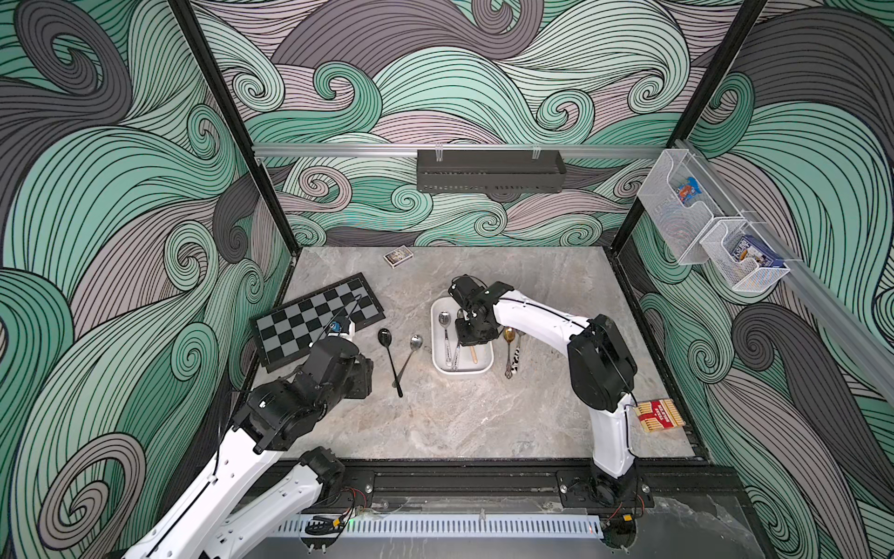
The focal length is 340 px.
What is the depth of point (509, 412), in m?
0.865
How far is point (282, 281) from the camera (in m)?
1.206
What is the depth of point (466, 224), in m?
1.211
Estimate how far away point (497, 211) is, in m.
1.172
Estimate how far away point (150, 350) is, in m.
0.657
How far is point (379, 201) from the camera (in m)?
1.135
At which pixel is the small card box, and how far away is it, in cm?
(396, 256), 119.1 cm
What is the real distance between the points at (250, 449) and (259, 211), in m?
0.829
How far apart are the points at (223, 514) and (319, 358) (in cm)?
21.2
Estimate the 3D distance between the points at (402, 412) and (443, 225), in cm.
64.4
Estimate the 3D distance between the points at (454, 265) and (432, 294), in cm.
14.6
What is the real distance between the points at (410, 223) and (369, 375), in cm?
67.3
